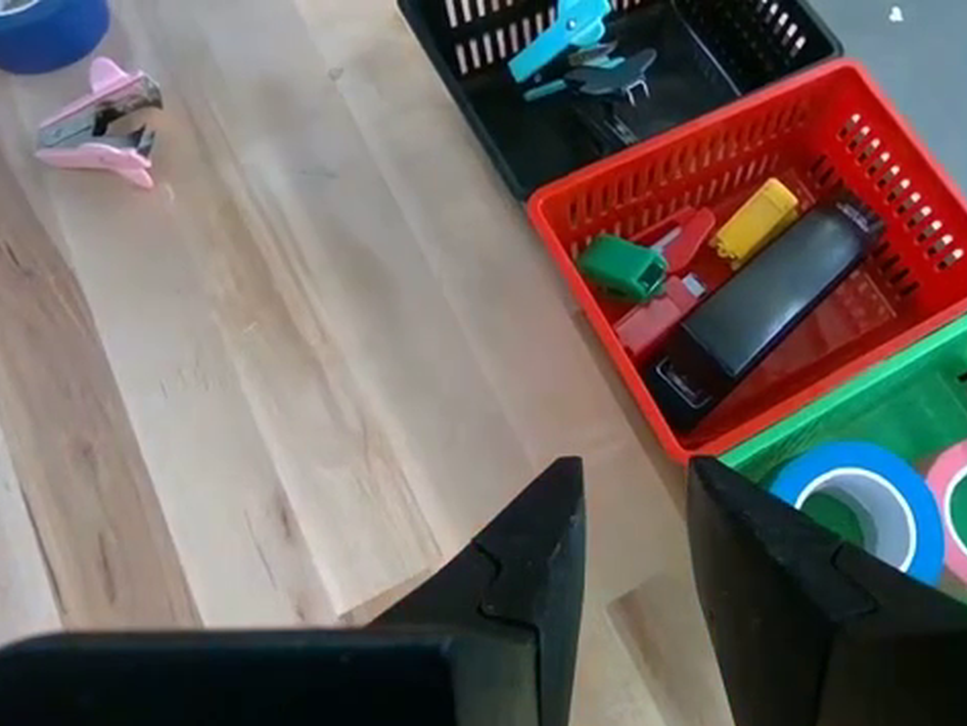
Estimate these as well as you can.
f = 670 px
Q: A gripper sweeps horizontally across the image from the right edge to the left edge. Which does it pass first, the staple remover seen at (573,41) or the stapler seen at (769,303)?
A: the stapler
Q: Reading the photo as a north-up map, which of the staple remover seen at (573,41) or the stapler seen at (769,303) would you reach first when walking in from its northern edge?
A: the staple remover
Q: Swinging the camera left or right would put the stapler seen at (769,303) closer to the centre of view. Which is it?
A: right
